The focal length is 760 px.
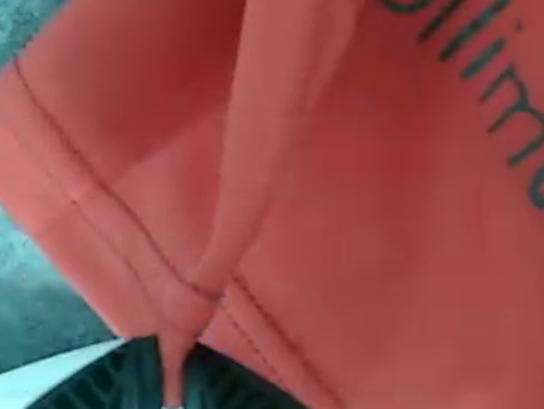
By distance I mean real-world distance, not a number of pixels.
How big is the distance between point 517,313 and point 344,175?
0.046m

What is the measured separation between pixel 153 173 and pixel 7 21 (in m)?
0.050

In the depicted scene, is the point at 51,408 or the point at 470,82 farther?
the point at 470,82

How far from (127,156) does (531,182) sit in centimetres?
7.9

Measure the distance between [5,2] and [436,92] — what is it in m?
0.092

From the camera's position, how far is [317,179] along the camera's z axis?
15.2 centimetres

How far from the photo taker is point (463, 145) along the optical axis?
0.154 m

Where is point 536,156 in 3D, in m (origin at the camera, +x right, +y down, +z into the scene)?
(0.051, -0.009, 0.153)

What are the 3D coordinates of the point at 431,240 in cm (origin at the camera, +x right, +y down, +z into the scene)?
(3.2, 0.7, 15.7)

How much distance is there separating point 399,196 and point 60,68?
71mm

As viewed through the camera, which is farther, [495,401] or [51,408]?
[495,401]

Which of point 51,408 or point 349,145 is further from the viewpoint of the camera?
point 349,145

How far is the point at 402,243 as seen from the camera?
0.515 ft

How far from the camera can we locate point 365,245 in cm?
15.6

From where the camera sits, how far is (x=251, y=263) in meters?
0.155

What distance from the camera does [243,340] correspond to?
158 millimetres

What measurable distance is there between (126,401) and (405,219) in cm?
6.9

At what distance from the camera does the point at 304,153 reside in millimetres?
150

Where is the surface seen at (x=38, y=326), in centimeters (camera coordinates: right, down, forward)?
(-5.7, 3.0, 18.2)

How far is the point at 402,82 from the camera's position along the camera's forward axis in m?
0.150

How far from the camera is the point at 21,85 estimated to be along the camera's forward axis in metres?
0.146
